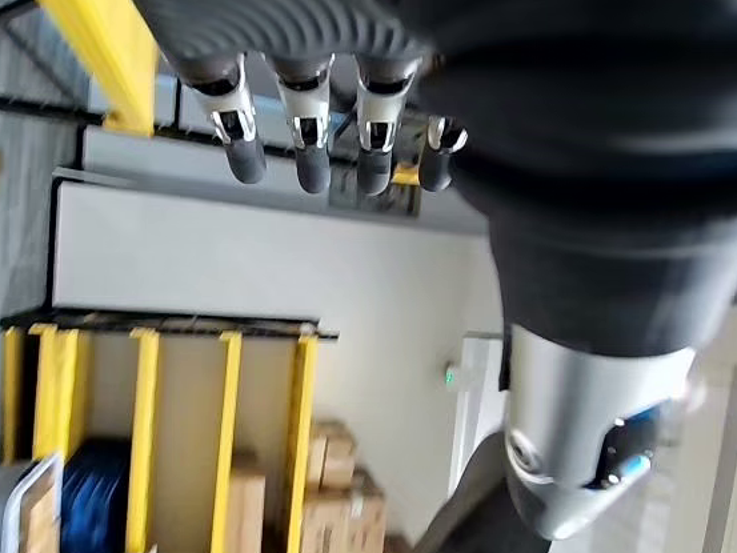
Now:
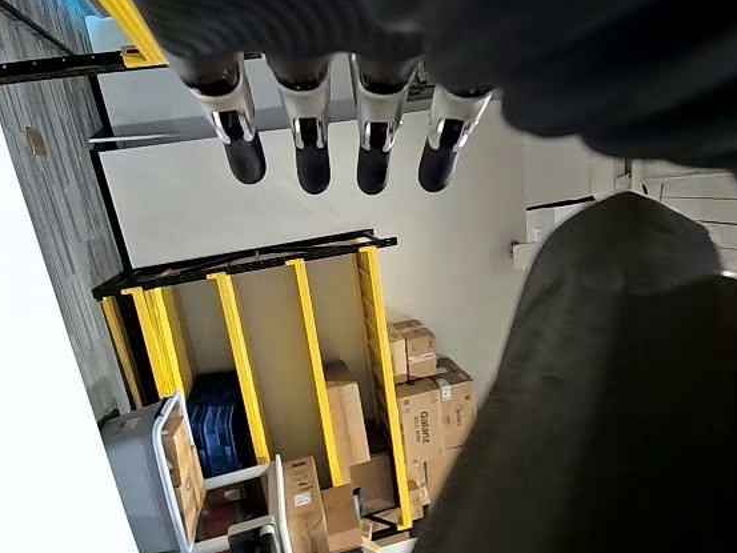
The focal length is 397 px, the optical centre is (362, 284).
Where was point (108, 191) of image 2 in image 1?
[56, 223]
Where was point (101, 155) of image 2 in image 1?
[63, 186]
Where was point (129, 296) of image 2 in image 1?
[37, 336]
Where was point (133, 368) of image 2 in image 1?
[16, 415]
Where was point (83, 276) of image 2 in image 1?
out of view
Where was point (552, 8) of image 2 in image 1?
on the gripper
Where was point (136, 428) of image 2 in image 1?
out of view
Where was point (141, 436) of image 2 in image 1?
out of view
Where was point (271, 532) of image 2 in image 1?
out of view
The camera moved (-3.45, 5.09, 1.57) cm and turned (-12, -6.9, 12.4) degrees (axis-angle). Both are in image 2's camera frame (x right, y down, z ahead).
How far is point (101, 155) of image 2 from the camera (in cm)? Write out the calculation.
Same point in image 1: (63, 186)
Lens distortion: small
Without the rotation = (63, 186) rotated by (12, 6.9, -12.4) degrees = (96, 167)
Parallax in y = 167 - 155 = 12 px
Pixels from centre = 167 - 284 = -117 px
Depth = (focal length · move down - pixels from centre · move ahead) / parallax = (397 · 5.09 - (-117) · 1.57) / 12 = (2020.73 - (-183.69)) / 12 = 2204.42 / 12 = 183.7 cm
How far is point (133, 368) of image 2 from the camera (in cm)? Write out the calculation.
Same point in image 1: (16, 415)
Lens distortion: small
Without the rotation = (16, 415) rotated by (12, 6.9, -12.4) degrees = (131, 377)
Parallax in y = 377 - 368 = 9 px, too small to triangulate
Depth by eye ≈ 175.6 cm
